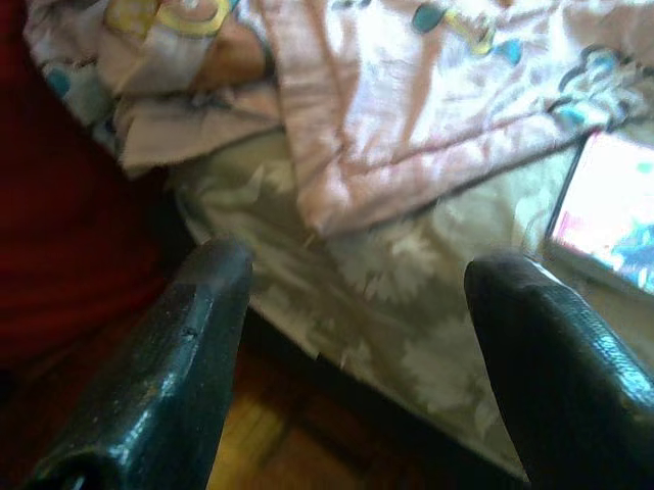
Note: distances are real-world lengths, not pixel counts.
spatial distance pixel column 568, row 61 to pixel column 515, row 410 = 0.560 metres.
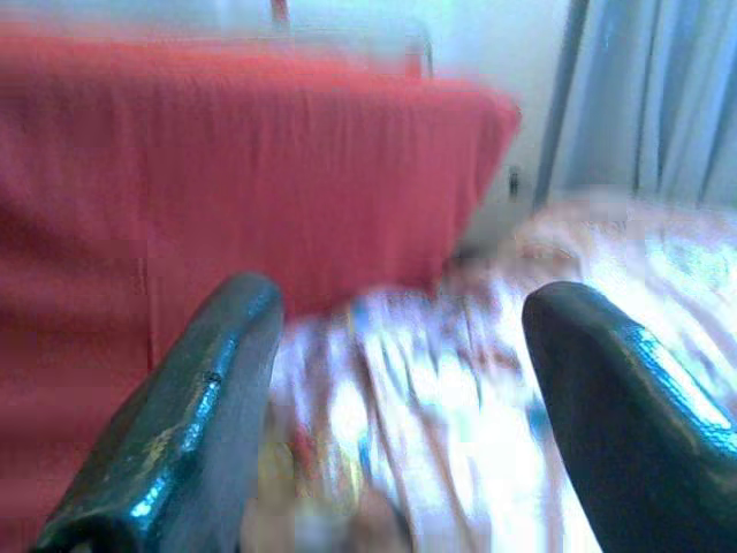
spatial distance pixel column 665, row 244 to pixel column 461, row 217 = 0.611 metres.
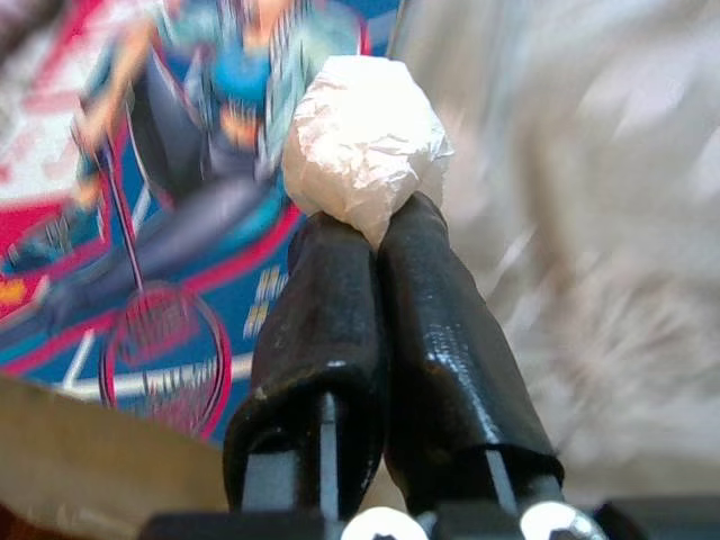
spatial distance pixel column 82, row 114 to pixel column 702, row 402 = 0.235 metres.
